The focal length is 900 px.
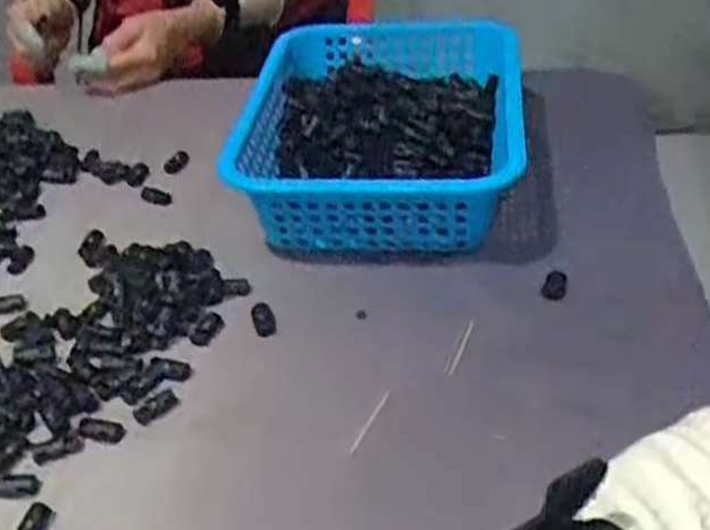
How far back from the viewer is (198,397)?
1.874 feet

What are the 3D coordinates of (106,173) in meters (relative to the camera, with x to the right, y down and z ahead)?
(-0.221, -0.081, 0.808)

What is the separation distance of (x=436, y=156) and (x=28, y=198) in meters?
0.35

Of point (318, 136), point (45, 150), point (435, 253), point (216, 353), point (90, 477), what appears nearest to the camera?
point (90, 477)

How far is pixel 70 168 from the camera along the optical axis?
0.82m

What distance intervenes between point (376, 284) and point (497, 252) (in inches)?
3.71

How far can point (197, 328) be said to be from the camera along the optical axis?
0.62 metres

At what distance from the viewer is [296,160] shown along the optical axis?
74.3 centimetres

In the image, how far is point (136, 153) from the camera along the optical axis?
1018 mm

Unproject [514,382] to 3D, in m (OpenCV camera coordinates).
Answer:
(0.118, 0.087, 0.663)

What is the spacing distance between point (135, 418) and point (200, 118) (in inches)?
17.87

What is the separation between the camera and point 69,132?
1032 millimetres

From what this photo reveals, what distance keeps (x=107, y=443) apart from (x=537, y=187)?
1.098 feet

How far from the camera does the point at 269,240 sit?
686mm

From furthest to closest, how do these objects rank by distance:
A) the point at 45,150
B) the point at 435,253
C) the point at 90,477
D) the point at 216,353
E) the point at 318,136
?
the point at 45,150 → the point at 318,136 → the point at 435,253 → the point at 216,353 → the point at 90,477

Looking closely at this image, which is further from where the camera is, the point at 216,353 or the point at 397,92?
the point at 397,92

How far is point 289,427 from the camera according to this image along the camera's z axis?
557 millimetres

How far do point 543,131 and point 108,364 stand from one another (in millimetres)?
385

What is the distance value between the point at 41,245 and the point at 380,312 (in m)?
0.29

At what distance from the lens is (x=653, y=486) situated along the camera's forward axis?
0.885 feet

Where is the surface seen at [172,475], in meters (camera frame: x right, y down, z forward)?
(-0.107, 0.124, 0.529)

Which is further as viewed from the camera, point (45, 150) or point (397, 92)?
point (45, 150)

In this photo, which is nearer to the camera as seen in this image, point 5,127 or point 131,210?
point 131,210
